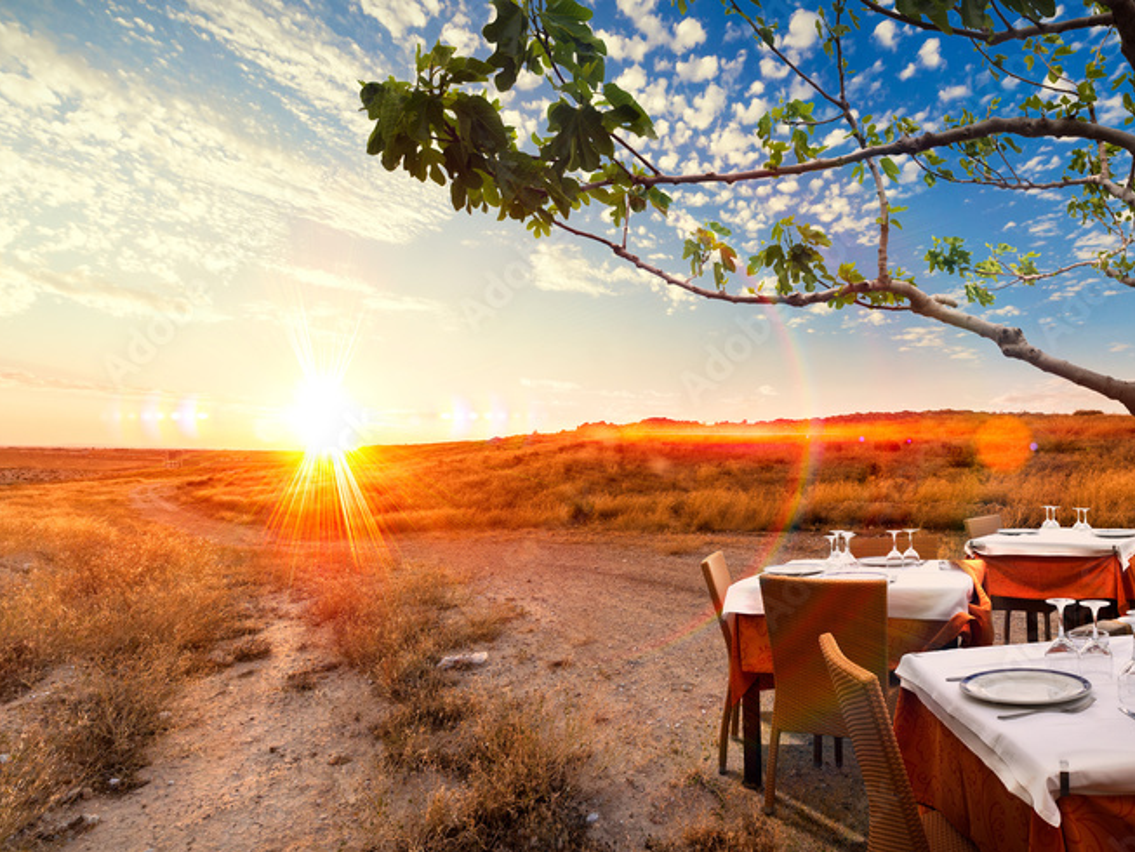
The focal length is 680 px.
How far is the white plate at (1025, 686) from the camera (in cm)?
204.1
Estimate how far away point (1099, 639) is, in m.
2.398
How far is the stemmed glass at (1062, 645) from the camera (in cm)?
235.4
